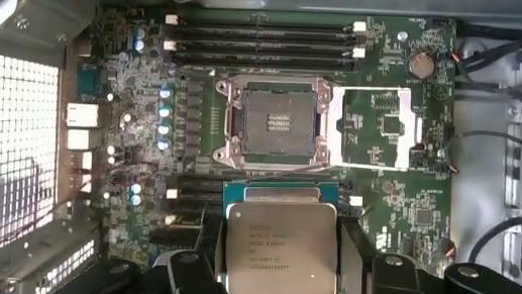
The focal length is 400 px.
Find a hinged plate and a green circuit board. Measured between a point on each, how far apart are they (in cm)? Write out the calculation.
Hinged plate: at (380, 126), depth ≈ 32.4 cm
Green circuit board: at (401, 206), depth ≈ 32.5 cm
Gap across the image ≈ 6.8 cm
Depth gap = 32.5 − 32.4 = 0.1 cm
Distance = √(gap across the image² + depth gap²) = √(6.8² + 0.1²) = 6.8 cm
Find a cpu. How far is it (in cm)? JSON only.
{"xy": [282, 257], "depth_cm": 15.4}
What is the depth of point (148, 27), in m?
0.326
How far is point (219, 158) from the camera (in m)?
0.324
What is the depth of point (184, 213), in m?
0.311
